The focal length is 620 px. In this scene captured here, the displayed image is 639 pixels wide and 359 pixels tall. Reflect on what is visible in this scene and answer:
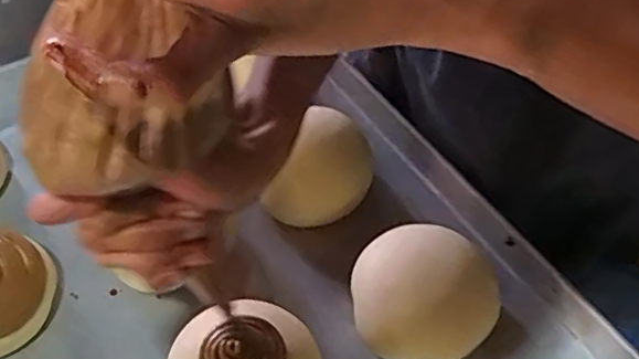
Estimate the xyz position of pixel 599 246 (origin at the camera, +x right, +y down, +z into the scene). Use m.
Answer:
(0.190, 0.049, 0.481)

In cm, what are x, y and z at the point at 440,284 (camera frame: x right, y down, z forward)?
(7.1, 6.6, 40.4)

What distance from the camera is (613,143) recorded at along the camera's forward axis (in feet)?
1.379

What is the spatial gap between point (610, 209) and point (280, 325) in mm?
231

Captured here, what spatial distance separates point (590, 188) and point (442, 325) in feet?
0.461

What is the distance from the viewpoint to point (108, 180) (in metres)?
0.222

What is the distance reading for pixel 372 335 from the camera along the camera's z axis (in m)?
0.398

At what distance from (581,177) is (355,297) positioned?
16.6 cm

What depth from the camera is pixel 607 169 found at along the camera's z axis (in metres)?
0.432

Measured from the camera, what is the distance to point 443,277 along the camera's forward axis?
1.340 feet

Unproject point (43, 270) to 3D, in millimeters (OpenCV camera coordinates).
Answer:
(-189, 62, 394)

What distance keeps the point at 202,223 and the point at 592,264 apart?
33.5cm

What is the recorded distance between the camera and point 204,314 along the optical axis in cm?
38.2

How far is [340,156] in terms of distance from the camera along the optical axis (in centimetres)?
47.8

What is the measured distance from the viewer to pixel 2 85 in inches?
20.16

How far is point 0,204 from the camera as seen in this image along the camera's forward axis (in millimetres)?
459
